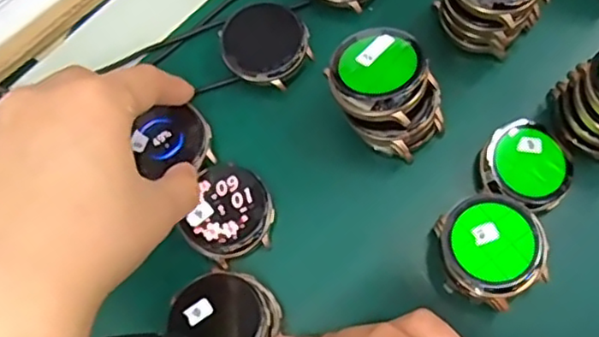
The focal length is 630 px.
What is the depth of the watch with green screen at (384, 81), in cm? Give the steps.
Opposite edges: (325, 73), (430, 73)
Physical size ≈ 4.7 cm
Size in pixels = 430 − 325 = 105 px
Distance = focal length × physical size ÷ size in pixels = 630 × 4.7 ÷ 105 = 28.2 cm
